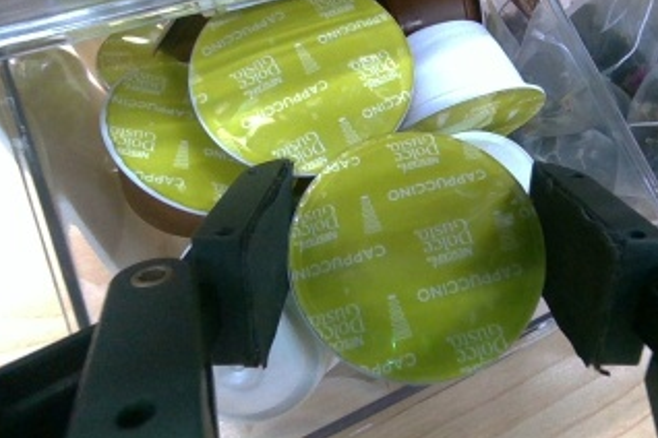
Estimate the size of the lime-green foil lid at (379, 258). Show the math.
Physical size ≈ 4.6 cm
Edge pixels: (290, 258), (543, 258)
Size in pixels = 543 − 290 = 253 px
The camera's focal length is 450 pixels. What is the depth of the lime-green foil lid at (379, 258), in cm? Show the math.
Depth = focal length × physical size / size in pixels = 450 × 4.6 / 253 = 8.2 cm
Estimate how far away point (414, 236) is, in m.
0.081
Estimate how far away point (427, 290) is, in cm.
7.8
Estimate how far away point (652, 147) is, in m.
0.138
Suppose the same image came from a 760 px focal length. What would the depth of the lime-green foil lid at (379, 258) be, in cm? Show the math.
Depth = focal length × physical size / size in pixels = 760 × 4.6 / 253 = 13.8 cm
